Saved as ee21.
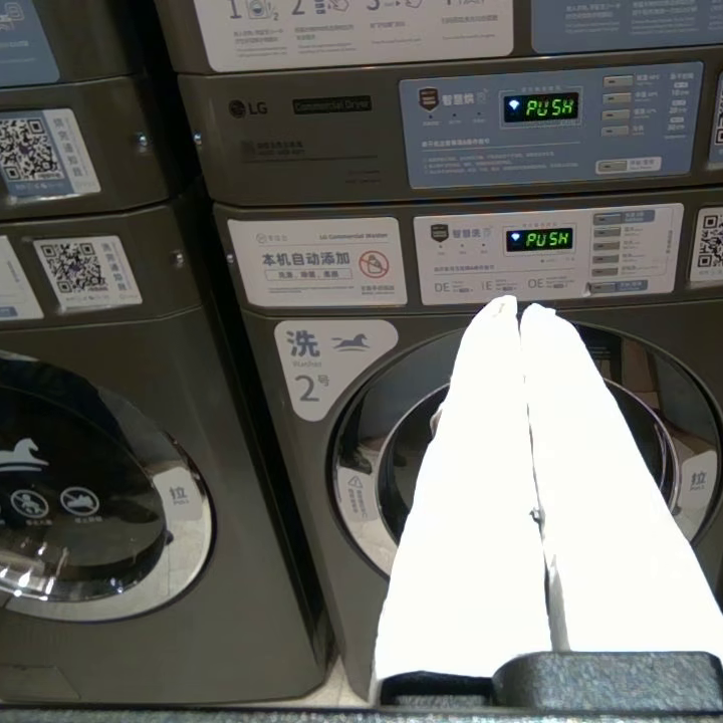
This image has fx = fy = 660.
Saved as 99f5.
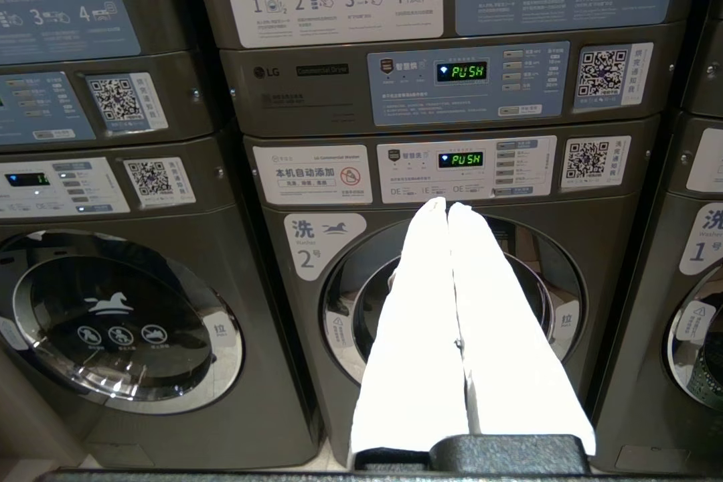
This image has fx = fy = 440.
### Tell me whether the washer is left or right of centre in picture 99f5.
left

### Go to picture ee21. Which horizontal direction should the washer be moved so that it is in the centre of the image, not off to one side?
right

